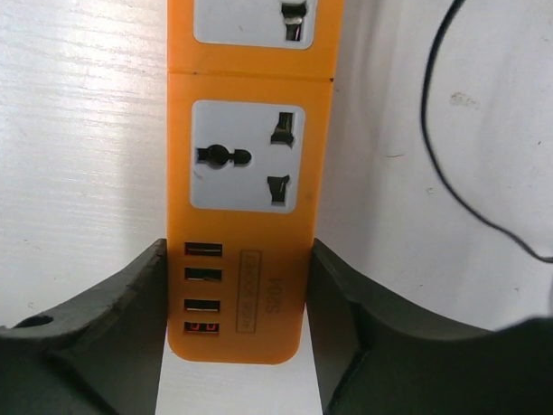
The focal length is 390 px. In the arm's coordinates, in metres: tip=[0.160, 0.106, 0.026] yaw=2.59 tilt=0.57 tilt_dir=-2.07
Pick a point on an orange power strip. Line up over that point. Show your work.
Orange power strip: at (251, 75)
Going straight down, the gripper lands at: (239, 248)
Error right in the picture ≈ 0.005 m
Error up in the picture ≈ 0.063 m
Picture right, in the arm's axes = (cos(yaw), sin(yaw)) = (cos(2.59), sin(2.59)) = (-0.852, 0.524)
Picture up, in the arm's axes = (-sin(yaw), cos(yaw)) = (-0.524, -0.852)
Move = error right × picture right + error up × picture up = 0.005 × (-0.852, 0.524) + 0.063 × (-0.524, -0.852) = (-0.037, -0.051) m
Goal = tip + move = (0.160, 0.106) + (-0.037, -0.051) = (0.123, 0.055) m
Length of the move = √((-0.037)² + (-0.051)²) = 0.063 m
Lined up before moving (within 0.02 m)? 0.063 ≥ 0.02, so no
